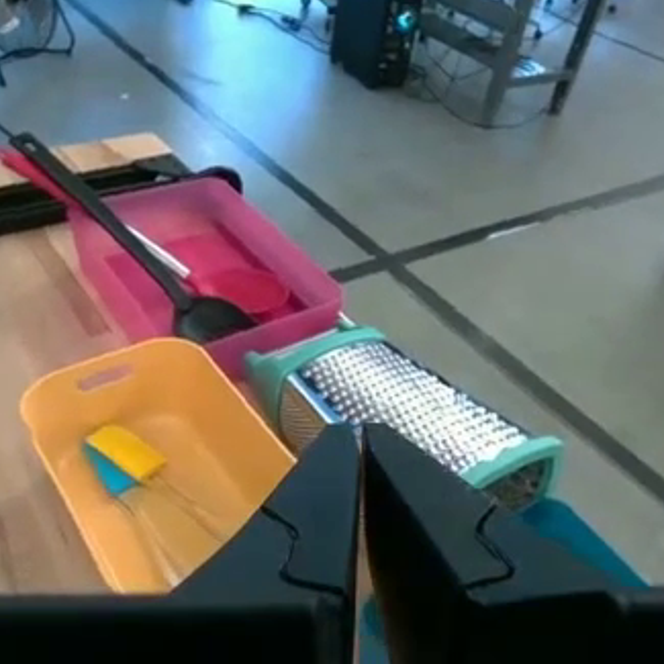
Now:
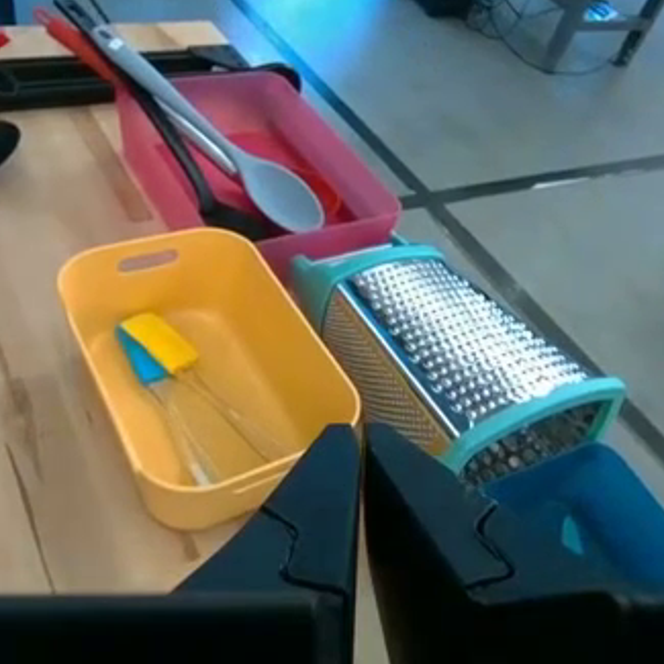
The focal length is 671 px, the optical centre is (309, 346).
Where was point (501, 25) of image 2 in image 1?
[437, 89]
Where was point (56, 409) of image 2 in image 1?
[30, 531]
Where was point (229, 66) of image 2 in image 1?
[173, 174]
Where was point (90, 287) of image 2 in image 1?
[53, 408]
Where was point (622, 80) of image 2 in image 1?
[557, 127]
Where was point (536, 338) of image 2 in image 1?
[479, 406]
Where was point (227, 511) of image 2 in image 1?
hidden
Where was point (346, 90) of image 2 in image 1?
[295, 166]
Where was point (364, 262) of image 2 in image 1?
[312, 351]
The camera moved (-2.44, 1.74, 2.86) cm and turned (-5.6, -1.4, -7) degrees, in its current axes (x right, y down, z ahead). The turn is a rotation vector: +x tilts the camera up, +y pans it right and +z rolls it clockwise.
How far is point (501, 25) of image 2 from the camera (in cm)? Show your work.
Match in image 1: (437, 89)
Lens distortion: small
Corrected for the turn = (437, 89) rotated by (5.6, 1.4, 7) degrees = (496, 29)
Parallax in x = 496 - 501 = -5 px, too small to triangulate
Estimated depth ≈ 348.4 cm
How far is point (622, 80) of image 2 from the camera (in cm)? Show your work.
Match in image 1: (557, 127)
Lens distortion: small
Corrected for the turn = (557, 127) rotated by (5.6, 1.4, 7) degrees = (615, 84)
Parallax in x = 615 - 622 = -7 px, too small to triangulate
Estimated depth ≈ 337.7 cm
